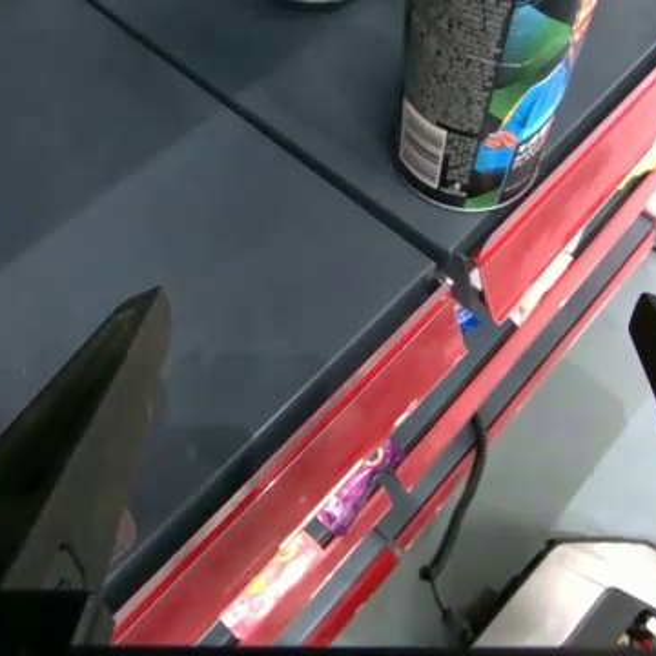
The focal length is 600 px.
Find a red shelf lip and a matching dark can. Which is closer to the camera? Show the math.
Red shelf lip: pixel (565, 201), depth ≈ 29.4 cm
Matching dark can: pixel (492, 48), depth ≈ 19.8 cm
Compare the depths: 19.8 < 29.4
Answer: matching dark can
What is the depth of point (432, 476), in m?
1.03
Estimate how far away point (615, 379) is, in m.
1.22
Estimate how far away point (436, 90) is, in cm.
22.3
